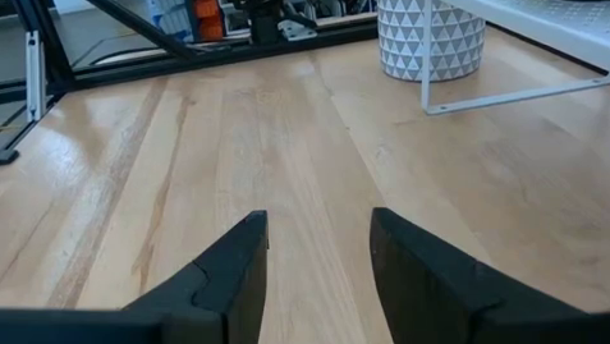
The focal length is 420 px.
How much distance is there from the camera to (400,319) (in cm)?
8.8

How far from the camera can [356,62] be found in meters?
0.628

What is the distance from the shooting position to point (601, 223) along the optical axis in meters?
0.295

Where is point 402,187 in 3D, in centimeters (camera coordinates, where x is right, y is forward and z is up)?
(8.0, 35.3, -1.2)

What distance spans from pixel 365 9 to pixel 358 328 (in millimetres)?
2233

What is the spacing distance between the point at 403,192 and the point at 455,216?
0.046 metres

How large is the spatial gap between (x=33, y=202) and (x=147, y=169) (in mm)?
114

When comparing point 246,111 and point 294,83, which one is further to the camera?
point 294,83

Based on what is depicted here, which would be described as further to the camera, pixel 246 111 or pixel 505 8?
pixel 246 111

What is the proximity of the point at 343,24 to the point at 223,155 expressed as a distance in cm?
42.8

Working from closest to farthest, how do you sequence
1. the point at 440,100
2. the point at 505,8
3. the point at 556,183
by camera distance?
the point at 505,8, the point at 556,183, the point at 440,100

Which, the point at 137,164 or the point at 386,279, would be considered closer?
the point at 386,279

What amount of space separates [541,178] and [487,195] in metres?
0.049

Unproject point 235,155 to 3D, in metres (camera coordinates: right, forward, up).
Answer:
(-0.072, 0.428, 0.017)

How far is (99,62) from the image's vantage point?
768mm

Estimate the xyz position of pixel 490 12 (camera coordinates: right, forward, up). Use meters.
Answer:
(0.128, 0.290, 0.111)

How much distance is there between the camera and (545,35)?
241 millimetres

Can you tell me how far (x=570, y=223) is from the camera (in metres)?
0.298

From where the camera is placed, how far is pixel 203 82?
0.636m

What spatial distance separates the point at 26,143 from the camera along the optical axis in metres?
0.520

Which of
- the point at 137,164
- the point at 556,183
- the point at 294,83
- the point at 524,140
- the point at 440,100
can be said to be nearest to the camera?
the point at 556,183

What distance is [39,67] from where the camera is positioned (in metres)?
0.615

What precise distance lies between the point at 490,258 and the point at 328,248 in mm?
106
